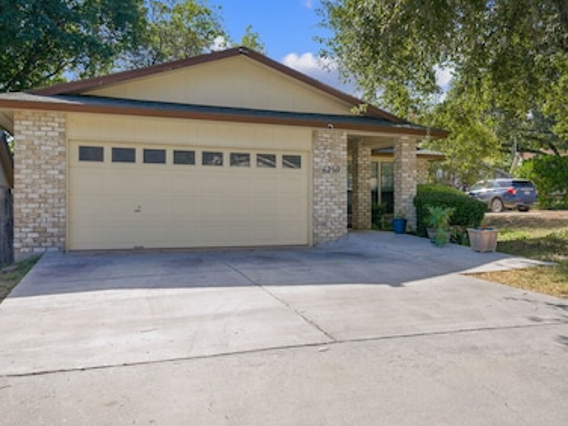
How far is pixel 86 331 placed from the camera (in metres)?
5.29

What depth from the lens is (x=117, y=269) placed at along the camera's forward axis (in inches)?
346

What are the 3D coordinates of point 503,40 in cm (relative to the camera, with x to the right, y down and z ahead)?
(460, -362, 1016)

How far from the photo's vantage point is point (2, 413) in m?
3.54

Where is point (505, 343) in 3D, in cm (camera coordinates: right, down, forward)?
(211, 124, 469)

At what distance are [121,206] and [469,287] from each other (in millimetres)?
7261

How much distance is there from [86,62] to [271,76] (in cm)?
1428

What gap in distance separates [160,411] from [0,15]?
65.6 ft

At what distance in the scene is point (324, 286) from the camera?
7.35 m

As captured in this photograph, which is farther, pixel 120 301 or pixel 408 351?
pixel 120 301

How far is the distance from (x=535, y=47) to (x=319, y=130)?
5183 mm

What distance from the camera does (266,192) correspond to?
472 inches

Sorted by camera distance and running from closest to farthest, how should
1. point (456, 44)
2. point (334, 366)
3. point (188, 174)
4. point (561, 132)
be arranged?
1. point (334, 366)
2. point (456, 44)
3. point (188, 174)
4. point (561, 132)

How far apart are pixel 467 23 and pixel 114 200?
7722 millimetres

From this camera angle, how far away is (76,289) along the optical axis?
724 centimetres

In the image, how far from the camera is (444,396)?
3.57 meters

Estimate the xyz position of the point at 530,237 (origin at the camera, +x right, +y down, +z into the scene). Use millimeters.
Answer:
(6600, 664, 13054)

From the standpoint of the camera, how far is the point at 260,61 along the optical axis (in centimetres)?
1230

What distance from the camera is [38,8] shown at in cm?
1983

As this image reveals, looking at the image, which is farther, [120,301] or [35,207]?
[35,207]

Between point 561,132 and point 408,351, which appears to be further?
point 561,132

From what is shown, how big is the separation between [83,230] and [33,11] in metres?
13.1

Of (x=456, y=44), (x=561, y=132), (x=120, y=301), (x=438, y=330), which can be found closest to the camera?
(x=438, y=330)
